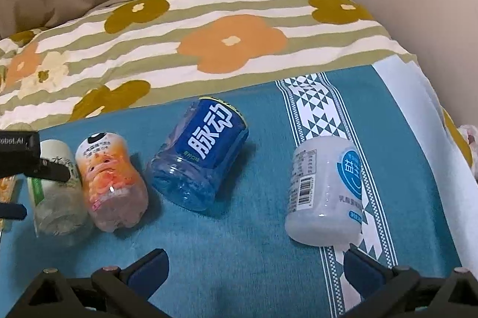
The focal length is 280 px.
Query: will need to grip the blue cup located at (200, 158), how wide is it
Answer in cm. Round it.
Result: 6 cm
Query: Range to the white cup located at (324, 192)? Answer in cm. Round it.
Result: 19 cm
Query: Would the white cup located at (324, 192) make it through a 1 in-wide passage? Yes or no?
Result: no
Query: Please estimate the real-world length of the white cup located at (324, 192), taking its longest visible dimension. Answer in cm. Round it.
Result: 9 cm
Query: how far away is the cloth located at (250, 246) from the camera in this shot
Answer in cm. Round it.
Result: 23 cm
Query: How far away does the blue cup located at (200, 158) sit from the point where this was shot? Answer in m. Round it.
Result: 0.21 m
